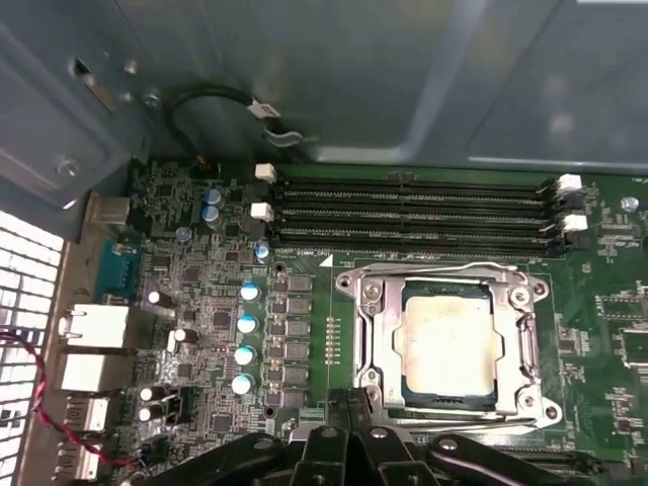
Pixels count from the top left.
true distance the motherboard seen at [204, 294] to the spot at [27, 424]	8 cm
the motherboard seen at [204, 294] depth from viewpoint	19 cm
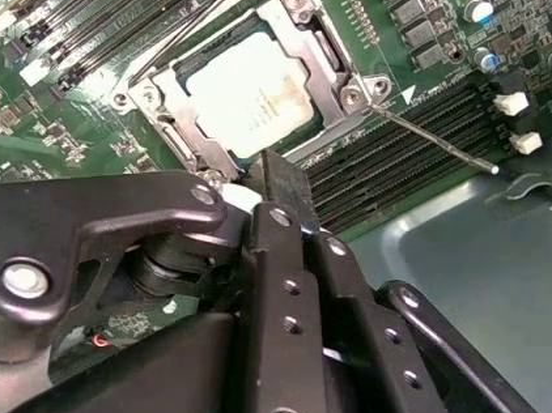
true distance the cpu seen at [250, 90] to the spot at [241, 246]	11 cm
the spot at [241, 246] depth from viewpoint	11 cm
